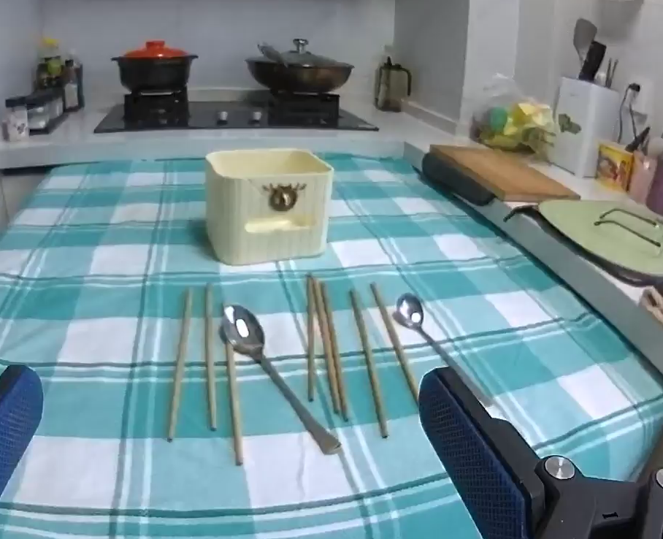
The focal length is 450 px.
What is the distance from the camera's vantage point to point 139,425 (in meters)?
0.336

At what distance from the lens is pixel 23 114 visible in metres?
0.837

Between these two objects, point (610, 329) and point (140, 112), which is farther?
point (140, 112)

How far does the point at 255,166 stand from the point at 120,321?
322 mm

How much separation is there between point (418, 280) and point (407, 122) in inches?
34.85

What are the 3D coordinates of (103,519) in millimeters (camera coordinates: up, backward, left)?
(-179, -249, 146)

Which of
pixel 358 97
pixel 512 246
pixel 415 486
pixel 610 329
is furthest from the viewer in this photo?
pixel 358 97

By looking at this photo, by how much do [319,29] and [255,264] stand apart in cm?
118.2

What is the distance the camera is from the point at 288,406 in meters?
0.387

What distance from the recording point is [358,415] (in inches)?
15.26

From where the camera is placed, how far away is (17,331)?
15.78 inches

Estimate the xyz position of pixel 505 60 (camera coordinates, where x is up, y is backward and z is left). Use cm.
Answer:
(59.6, -117.6, -55.1)

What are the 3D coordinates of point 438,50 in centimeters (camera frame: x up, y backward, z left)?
(66.3, -127.0, -36.4)

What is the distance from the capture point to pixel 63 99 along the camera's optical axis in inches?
43.64

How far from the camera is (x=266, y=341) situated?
463 mm

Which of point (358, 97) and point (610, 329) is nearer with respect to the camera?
point (610, 329)

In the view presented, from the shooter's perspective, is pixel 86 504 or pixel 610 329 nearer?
pixel 86 504

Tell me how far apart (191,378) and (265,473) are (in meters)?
0.127

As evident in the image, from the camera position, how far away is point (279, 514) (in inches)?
11.28

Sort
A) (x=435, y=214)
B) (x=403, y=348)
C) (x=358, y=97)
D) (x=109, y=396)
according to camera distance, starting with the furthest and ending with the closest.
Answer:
(x=358, y=97) > (x=435, y=214) > (x=403, y=348) > (x=109, y=396)

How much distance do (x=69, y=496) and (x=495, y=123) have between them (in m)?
1.208

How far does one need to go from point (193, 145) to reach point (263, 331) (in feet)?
2.123

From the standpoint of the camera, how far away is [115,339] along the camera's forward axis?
1.394 ft
